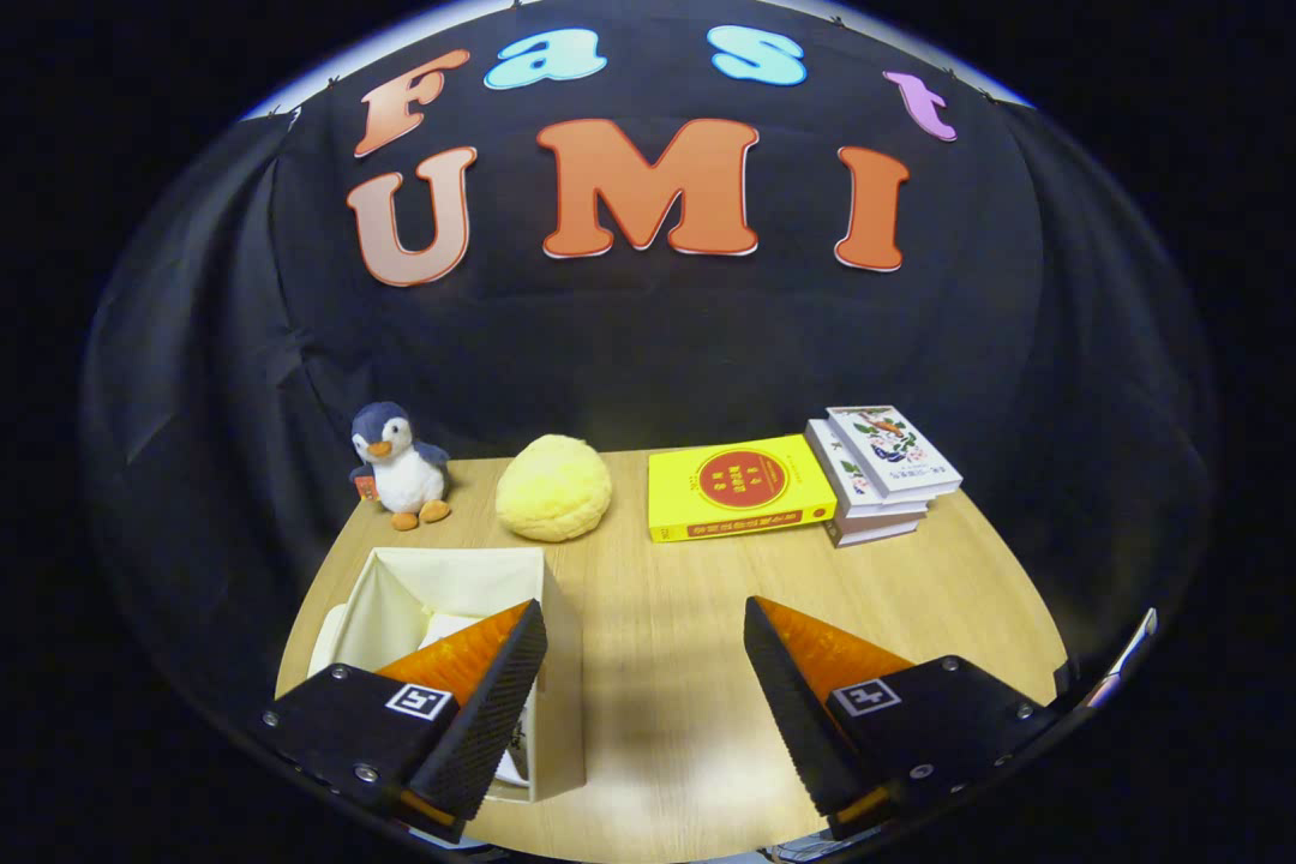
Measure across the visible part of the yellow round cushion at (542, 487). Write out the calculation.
Real size ≈ 15.5 cm
Edges: (498, 480), (611, 498)
Size in pixels = √((611 − 498)² + (498 − 480)²) = 114 px
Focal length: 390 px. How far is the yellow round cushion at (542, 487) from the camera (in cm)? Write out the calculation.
Distance = focal length × real size / size in pixels = 390 × 15.5 / 114 = 53.0 cm
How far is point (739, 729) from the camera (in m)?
0.286
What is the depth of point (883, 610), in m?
0.389
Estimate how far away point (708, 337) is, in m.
0.662
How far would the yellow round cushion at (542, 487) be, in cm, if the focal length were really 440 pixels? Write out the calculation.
Distance = focal length × real size / size in pixels = 440 × 15.5 / 114 = 59.8 cm
